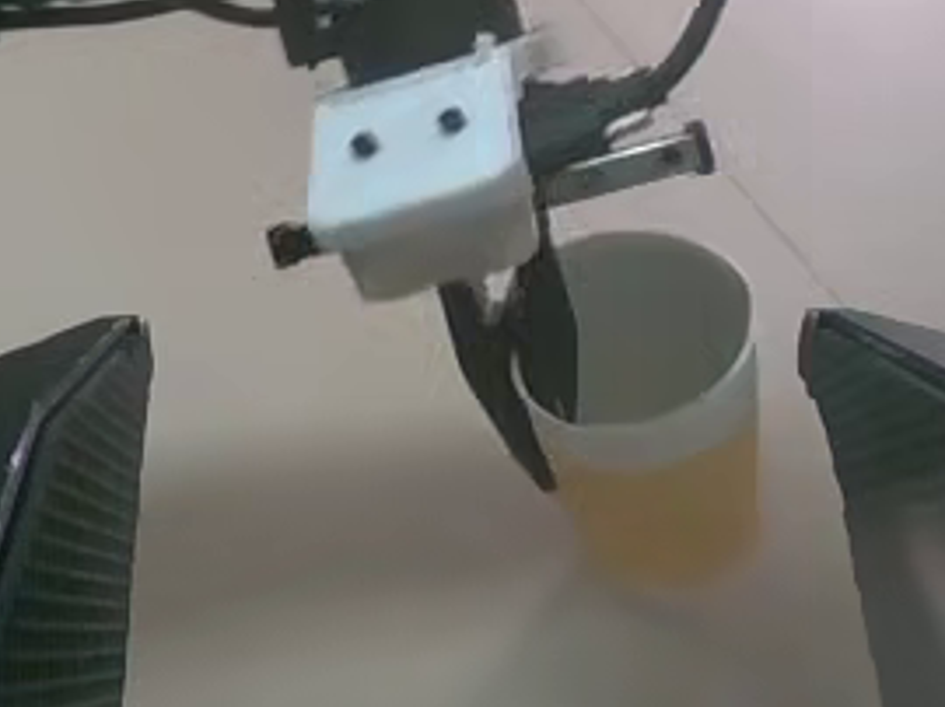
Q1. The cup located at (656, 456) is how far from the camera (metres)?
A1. About 0.360 m

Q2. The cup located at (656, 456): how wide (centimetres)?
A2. About 5.9 cm

